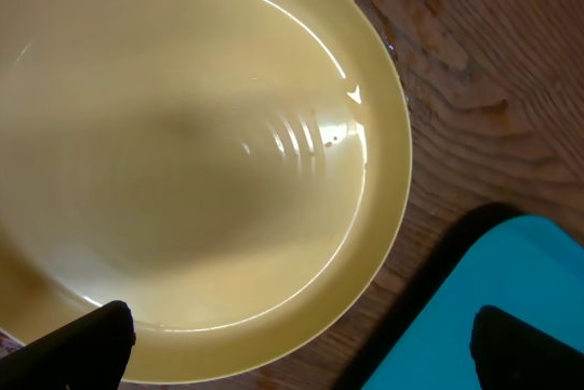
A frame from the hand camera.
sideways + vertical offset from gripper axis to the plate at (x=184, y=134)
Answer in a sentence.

Lining the jaws up with the plate at (x=184, y=134) requires a translation of 5.3 centimeters left and 2.7 centimeters up.

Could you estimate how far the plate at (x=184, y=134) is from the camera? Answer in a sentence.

The image puts the plate at (x=184, y=134) at a depth of 16.0 centimeters.

